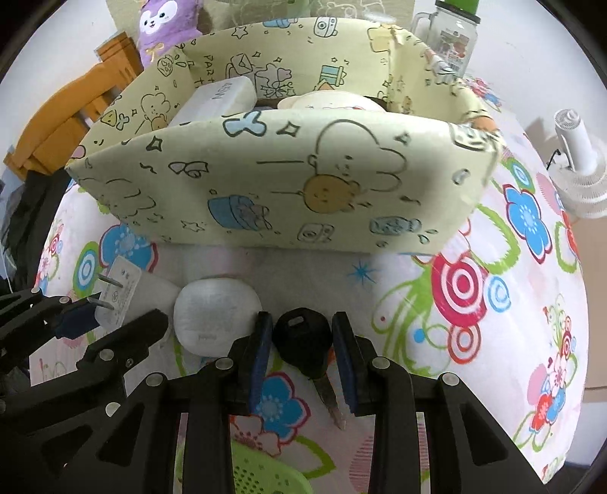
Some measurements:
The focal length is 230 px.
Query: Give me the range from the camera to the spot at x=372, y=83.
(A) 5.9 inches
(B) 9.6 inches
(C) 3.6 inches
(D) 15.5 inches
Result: A
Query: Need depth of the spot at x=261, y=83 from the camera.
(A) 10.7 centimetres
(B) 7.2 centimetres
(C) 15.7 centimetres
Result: C
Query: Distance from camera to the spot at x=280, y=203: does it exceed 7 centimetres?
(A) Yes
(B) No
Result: A
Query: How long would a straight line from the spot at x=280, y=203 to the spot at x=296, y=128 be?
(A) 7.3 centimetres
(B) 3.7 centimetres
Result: B
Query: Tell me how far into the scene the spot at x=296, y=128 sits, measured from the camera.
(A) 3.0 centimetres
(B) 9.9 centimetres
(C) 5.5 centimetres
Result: C
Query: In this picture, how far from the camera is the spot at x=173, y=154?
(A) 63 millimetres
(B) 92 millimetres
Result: A
